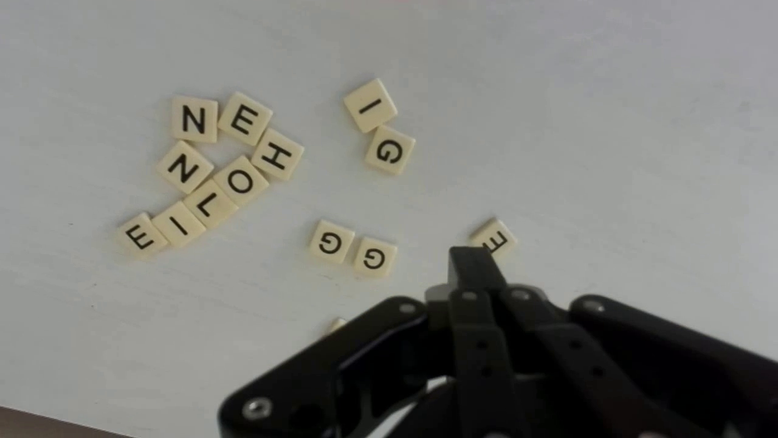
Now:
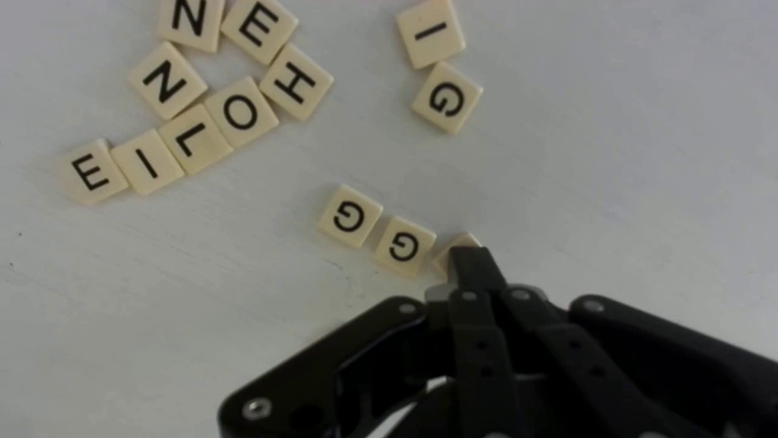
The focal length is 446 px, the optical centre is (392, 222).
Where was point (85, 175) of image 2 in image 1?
[136, 239]
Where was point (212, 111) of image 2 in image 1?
[220, 183]
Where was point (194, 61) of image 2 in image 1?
[202, 151]
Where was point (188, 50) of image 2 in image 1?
[196, 144]
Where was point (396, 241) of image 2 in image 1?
[368, 255]
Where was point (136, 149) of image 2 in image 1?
[169, 217]
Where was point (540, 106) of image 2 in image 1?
[459, 146]
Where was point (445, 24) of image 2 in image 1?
[380, 100]
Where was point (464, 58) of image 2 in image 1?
[398, 119]
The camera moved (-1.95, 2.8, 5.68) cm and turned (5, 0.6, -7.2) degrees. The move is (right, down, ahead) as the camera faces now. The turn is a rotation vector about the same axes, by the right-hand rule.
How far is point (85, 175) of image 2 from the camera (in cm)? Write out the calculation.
Same point in image 1: (136, 239)
Lens distortion: small
Without the rotation = (136, 239) rotated by (-5, -0.6, 7.2) degrees = (126, 245)
Disparity in y = 245 - 175 = 70 px
Pixels from centre = 245 - 222 = 23 px
Depth = (focal length * move down - pixels from centre * move ahead) / disparity = (446 * 2.8 - 23 * 5.68) / 70 = (1248.8 - 130.64) / 70 = 1118.16 / 70 = 16.0 cm
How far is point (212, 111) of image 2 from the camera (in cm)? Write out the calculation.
Same point in image 1: (220, 183)
Lens distortion: small
Without the rotation = (220, 183) rotated by (-5, -0.6, 7.2) degrees = (219, 200)
Disparity in y = 200 - 111 = 89 px
Pixels from centre = 200 - 222 = -22 px
Depth = (focal length * move down - pixels from centre * move ahead) / disparity = (446 * 2.8 - (-22) * 5.68) / 89 = (1248.8 - (-124.96)) / 89 = 1373.76 / 89 = 15.4 cm
